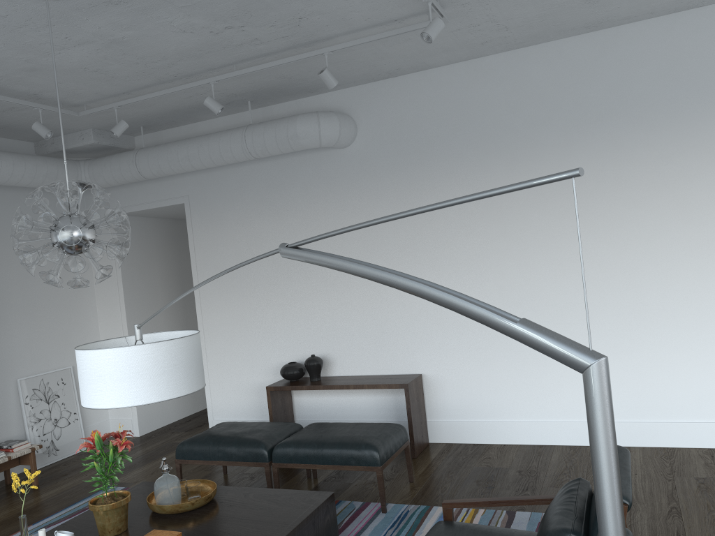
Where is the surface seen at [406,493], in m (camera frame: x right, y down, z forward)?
(0.34, 1.59, 4.35)

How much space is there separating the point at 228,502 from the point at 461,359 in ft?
8.28

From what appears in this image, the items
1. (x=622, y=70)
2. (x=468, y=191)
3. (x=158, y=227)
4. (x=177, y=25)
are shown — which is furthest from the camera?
(x=158, y=227)

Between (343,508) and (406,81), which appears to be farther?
(406,81)

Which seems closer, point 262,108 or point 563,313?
point 563,313

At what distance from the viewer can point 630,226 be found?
474 centimetres

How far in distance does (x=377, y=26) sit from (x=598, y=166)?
2.03 m

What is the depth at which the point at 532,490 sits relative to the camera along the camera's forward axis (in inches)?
164

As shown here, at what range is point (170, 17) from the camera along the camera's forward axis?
145 inches

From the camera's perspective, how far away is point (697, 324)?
4.60m

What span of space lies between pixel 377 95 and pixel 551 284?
2214 mm

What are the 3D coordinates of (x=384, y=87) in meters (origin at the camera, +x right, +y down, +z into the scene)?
(0.24, -1.59, 5.45)

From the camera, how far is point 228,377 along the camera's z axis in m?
6.27

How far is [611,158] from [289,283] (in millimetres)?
3025

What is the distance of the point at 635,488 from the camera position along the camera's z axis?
4.02 meters

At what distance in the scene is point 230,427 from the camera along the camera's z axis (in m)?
4.84

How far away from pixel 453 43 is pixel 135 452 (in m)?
4.83

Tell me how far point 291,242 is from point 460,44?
7.71 ft

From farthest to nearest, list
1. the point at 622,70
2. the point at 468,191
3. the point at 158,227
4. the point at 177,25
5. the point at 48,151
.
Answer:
the point at 158,227 > the point at 48,151 > the point at 468,191 > the point at 622,70 > the point at 177,25

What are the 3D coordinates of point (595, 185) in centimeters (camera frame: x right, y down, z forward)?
(186, -64, 482)

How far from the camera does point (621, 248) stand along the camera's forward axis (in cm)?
477

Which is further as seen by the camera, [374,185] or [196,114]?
[196,114]

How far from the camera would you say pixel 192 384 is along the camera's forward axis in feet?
7.14
